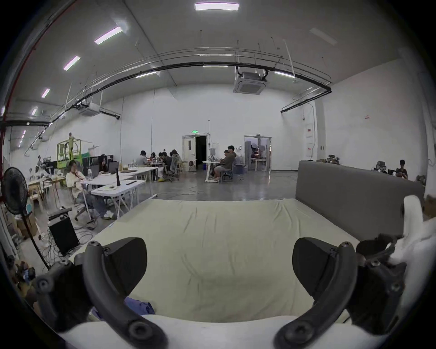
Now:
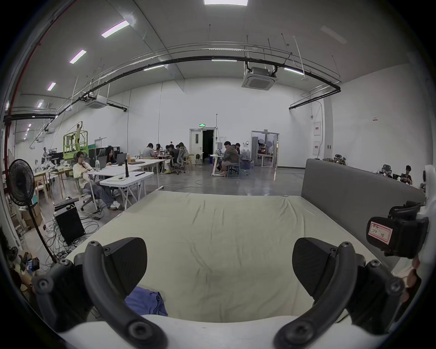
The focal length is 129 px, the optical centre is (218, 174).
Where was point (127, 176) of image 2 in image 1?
[119, 185]
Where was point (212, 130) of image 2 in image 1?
[204, 136]
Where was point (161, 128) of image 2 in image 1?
[154, 135]
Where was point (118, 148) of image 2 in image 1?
[111, 156]
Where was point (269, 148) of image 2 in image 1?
[262, 152]
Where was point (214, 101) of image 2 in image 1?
[206, 107]
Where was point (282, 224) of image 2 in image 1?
[277, 228]
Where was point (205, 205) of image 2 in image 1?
[197, 212]
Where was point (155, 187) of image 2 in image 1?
[148, 196]
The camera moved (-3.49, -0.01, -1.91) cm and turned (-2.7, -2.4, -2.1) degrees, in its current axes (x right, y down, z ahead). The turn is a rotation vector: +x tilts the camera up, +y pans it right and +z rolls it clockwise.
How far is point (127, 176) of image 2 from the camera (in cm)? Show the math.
In image 1: (119, 185)
Lens distortion: too large to triangulate
Depth by eye ≈ 126.4 cm
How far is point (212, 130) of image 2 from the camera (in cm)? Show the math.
In image 1: (204, 136)
Lens distortion: small
With the camera's turn undone = (204, 136) rotated by (2.7, 2.4, 2.1) degrees = (211, 129)
Parallax in x = 211 - 212 = -1 px, too small to triangulate
Depth by eye ≈ 713.0 cm
